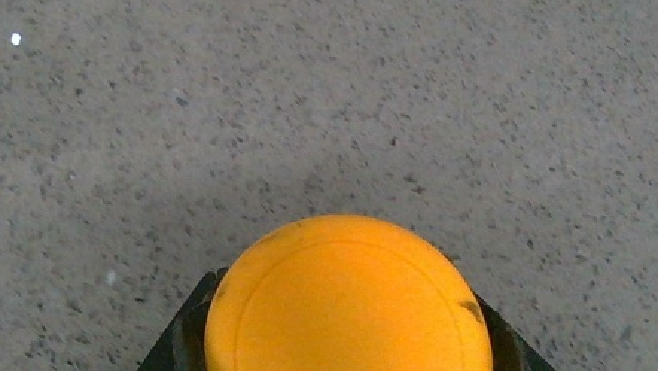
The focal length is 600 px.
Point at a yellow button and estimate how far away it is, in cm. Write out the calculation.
Pixel: (350, 347)
Edge pixels: (207, 361), (490, 361)
Size in pixels = 490 - 207 = 283 px
Actual size ≈ 3.5 cm
Depth = focal length * actual size / size in pixels = 600 * 3.5 / 283 = 7.4 cm
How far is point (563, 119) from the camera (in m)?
0.209
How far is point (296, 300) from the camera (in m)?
0.076
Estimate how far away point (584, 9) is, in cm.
23.8
